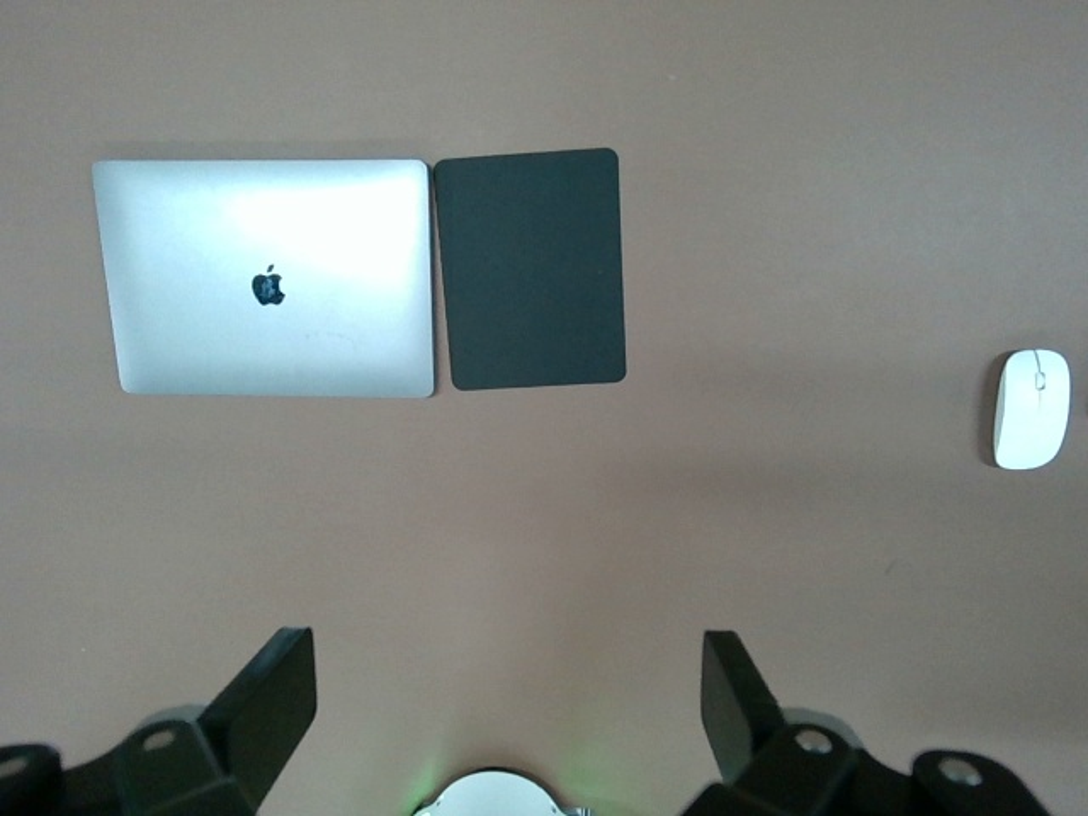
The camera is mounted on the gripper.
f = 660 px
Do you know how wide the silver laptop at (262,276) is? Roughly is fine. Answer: 8 in or so.
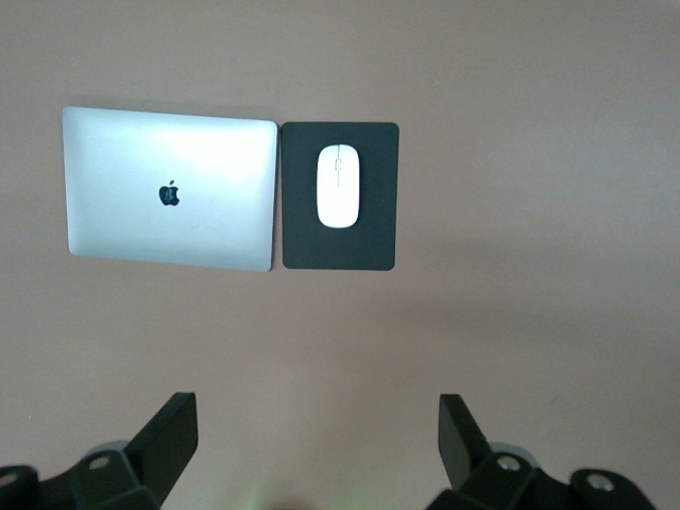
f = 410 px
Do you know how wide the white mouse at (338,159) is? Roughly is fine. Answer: 2 in or so.
